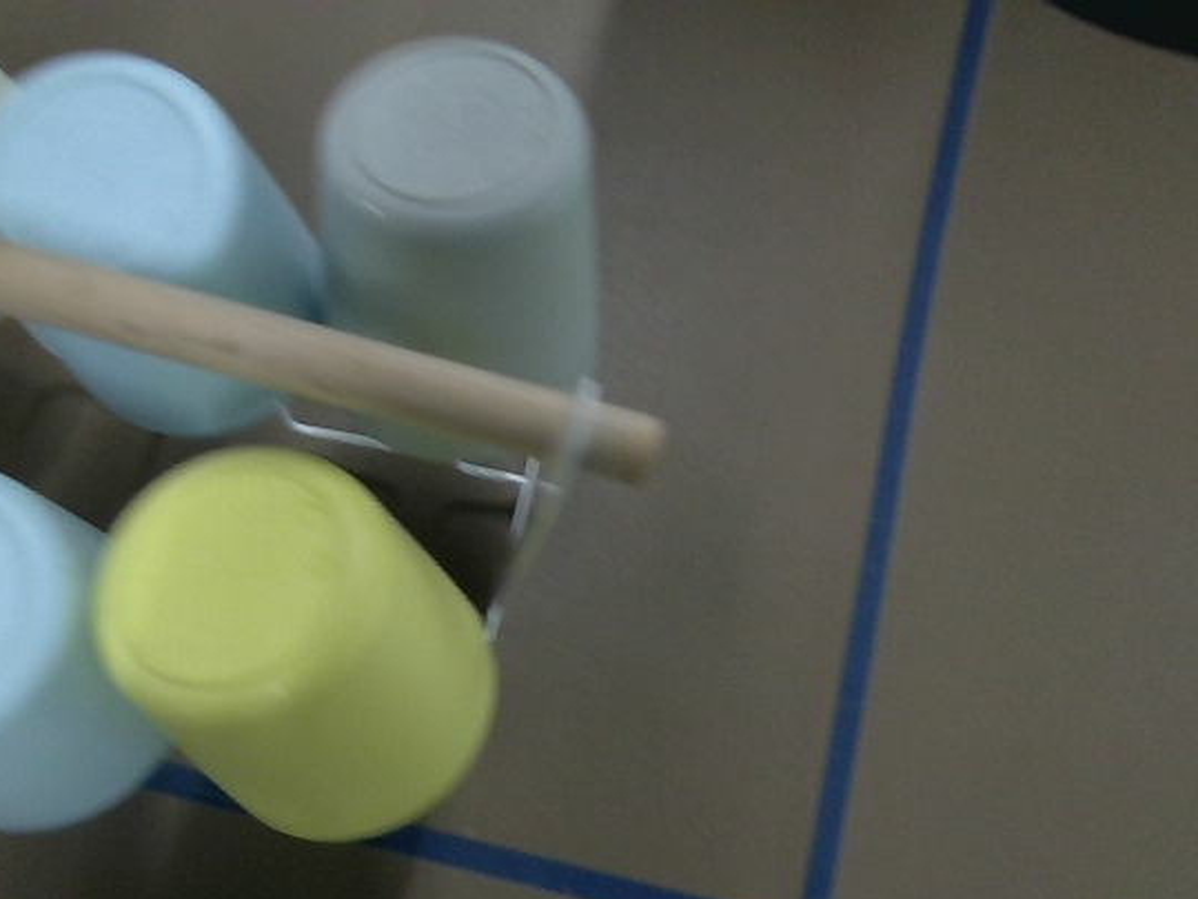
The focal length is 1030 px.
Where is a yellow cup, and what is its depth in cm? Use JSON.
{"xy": [273, 620], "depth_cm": 18.5}
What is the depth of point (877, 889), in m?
0.343
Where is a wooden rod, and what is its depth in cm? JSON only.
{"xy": [218, 334], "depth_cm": 18.3}
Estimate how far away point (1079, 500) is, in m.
0.387
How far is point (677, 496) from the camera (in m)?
0.370
